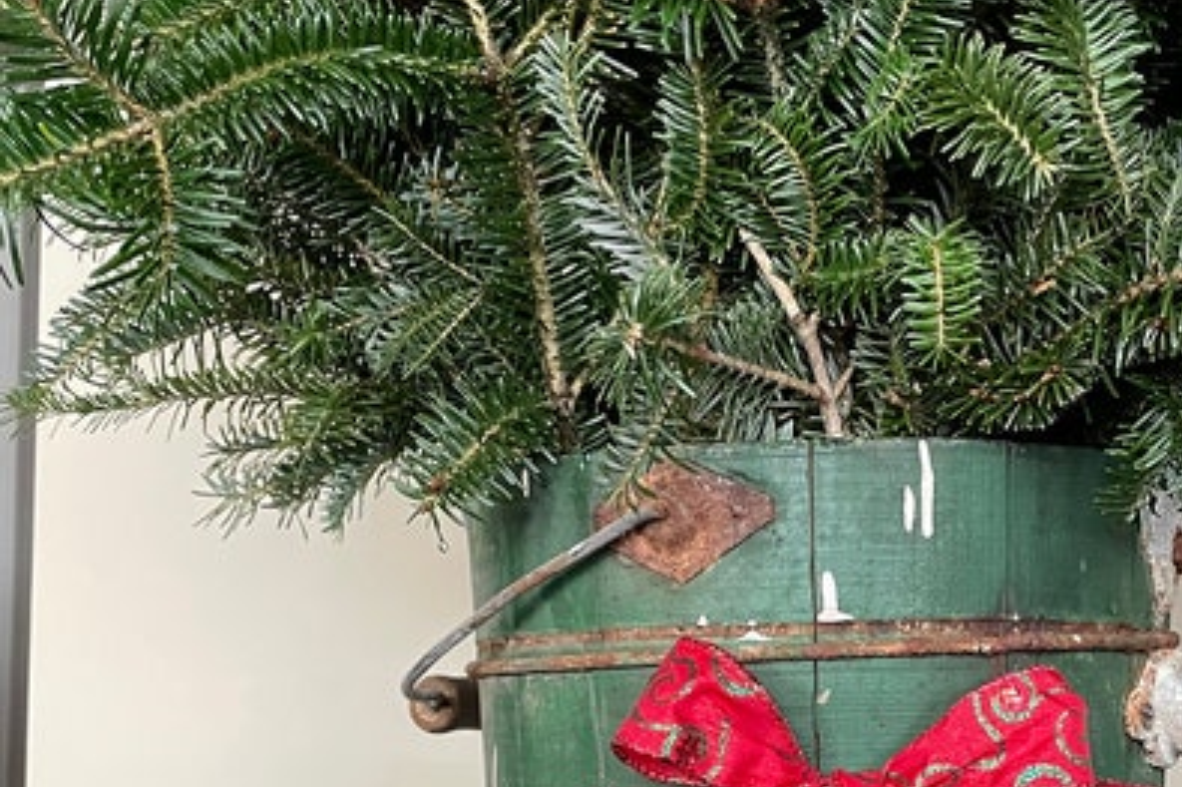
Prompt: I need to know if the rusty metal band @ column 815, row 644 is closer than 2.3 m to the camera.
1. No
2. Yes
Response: 2. Yes

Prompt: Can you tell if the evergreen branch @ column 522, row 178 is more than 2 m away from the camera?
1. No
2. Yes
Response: 1. No

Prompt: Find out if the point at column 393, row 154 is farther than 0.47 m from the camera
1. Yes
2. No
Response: 1. Yes

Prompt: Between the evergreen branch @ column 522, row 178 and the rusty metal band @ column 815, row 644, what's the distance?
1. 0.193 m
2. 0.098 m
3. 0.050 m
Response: 1. 0.193 m

